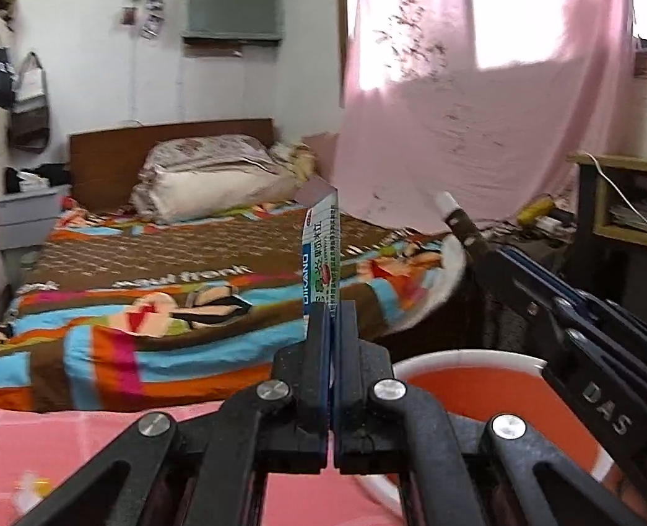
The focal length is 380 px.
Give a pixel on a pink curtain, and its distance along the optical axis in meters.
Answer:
(479, 85), 1.134 meters

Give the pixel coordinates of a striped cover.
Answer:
[188, 295]

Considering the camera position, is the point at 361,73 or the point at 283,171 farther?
the point at 283,171

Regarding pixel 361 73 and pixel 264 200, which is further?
pixel 264 200

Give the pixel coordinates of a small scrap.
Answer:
(32, 484)

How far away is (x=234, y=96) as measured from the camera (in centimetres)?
245.1

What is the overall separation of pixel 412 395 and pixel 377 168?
5.417ft

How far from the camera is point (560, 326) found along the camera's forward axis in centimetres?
11.8

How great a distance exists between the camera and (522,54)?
95.1 cm

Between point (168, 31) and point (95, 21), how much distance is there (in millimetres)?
541

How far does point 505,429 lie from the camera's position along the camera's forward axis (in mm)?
65

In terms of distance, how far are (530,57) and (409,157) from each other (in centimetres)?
66.7

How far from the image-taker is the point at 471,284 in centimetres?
85.0

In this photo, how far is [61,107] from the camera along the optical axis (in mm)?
1894

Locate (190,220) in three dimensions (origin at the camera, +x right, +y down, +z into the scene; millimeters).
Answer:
(-675, -206, 1842)

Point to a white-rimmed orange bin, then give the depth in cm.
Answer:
[493, 383], 43.3 cm

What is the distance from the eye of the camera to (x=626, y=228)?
1.803 ft

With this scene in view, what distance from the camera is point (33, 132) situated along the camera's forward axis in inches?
69.25

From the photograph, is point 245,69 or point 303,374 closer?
point 303,374

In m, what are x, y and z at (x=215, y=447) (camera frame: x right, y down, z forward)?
(-0.020, 0.036, 0.065)

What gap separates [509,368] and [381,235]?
97.0 cm
